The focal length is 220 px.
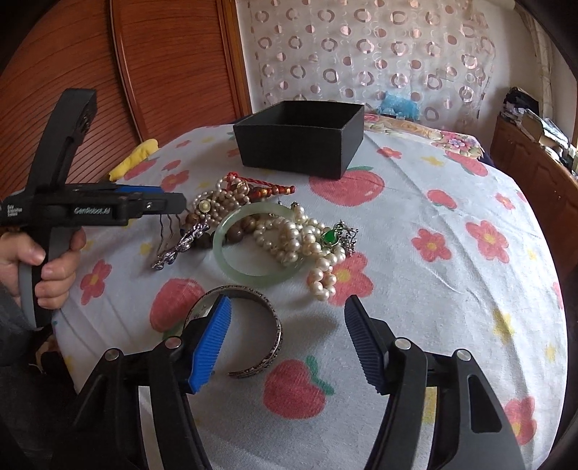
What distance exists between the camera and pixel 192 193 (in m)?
0.241

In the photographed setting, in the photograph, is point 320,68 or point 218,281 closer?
point 218,281

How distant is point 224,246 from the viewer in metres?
0.176

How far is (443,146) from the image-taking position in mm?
899

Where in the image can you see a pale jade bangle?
(253, 274)

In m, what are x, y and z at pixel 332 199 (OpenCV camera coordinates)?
(0.041, -0.041, 0.202)

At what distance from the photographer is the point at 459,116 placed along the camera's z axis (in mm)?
1265

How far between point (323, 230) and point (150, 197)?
0.457 ft

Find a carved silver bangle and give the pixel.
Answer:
(270, 347)

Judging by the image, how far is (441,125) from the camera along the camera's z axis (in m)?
1.426

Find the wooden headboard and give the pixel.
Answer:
(173, 64)

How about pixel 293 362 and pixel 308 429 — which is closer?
pixel 308 429

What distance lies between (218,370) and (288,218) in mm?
117

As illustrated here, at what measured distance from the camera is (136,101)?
0.626 meters

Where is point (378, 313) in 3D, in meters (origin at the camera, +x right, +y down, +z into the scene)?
(0.055, 0.043, 0.123)

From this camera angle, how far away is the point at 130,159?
53.6 cm

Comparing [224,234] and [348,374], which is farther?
[224,234]

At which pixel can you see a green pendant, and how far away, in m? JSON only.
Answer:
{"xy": [329, 236], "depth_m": 0.145}

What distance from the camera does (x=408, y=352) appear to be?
2.55 inches

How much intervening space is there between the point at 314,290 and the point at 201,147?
1.133ft

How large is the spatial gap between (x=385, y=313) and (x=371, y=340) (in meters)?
0.055

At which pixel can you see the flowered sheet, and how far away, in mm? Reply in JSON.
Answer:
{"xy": [451, 270], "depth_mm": 134}
